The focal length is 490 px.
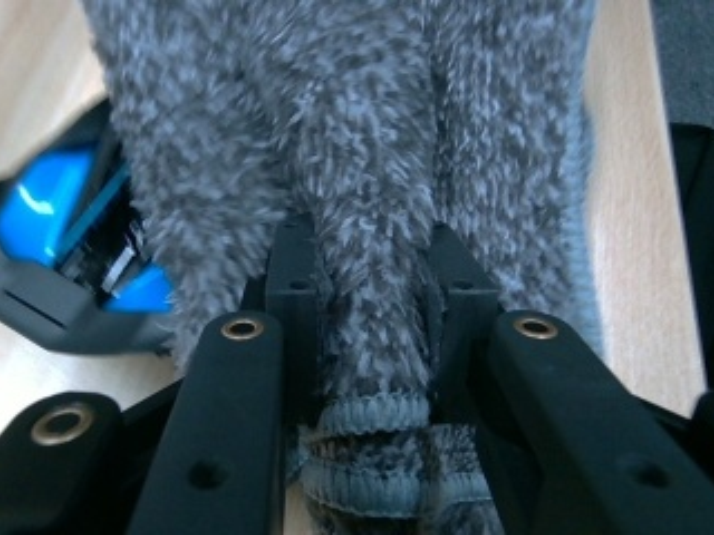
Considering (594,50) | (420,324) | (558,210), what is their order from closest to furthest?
(420,324), (558,210), (594,50)

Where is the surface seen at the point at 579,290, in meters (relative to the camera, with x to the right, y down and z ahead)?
(0.048, 0.005, 0.109)

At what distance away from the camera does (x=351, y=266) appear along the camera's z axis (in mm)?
93

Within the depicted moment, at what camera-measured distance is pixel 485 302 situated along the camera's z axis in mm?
82

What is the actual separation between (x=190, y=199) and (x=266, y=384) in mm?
55

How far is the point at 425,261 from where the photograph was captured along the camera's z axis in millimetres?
94

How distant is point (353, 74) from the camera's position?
0.354 ft

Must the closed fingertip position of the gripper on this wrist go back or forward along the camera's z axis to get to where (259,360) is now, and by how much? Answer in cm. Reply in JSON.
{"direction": "back", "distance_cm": 4.0}

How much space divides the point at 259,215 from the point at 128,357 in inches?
2.18

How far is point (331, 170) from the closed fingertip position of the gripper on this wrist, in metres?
0.017

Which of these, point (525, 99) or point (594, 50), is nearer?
point (525, 99)

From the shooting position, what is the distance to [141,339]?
0.099 metres

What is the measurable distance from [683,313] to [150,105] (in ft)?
0.472

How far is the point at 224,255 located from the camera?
0.331 ft

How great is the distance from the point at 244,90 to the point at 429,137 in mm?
45

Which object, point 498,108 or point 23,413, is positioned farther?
point 498,108

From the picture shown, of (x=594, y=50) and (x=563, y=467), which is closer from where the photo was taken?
(x=563, y=467)

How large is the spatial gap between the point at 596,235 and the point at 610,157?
0.029m

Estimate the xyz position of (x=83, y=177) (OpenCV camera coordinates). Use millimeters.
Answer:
(-59, -20, 100)

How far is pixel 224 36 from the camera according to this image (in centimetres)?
11.4

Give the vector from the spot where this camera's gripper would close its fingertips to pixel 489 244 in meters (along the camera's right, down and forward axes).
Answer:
(0.032, -0.001, 0.002)

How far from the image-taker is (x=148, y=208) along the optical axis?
100 millimetres

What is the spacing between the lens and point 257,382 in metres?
0.063

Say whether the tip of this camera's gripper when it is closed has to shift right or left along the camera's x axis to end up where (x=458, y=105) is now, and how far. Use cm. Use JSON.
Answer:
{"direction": "right", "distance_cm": 2.6}

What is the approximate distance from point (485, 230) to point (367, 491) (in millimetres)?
60

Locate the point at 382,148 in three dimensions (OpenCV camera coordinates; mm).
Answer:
(5, -25, 103)

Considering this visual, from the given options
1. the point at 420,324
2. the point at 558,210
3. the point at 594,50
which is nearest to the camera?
the point at 420,324
